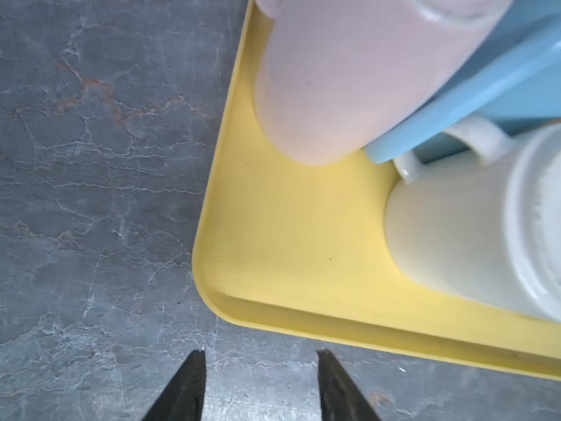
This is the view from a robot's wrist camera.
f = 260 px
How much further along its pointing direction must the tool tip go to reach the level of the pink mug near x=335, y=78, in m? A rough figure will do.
Roughly 0.05 m

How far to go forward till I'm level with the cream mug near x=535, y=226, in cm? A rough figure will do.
Roughly 3 cm

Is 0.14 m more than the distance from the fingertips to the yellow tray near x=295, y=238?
Yes

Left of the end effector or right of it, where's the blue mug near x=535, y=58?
Right

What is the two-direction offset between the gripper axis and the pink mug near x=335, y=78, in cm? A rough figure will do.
3 cm to the right; 9 cm up

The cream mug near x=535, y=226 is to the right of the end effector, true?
Yes

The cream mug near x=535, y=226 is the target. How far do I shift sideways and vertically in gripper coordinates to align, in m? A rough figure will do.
0.11 m to the right; 0.04 m up

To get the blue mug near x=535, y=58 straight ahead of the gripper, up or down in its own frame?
Up

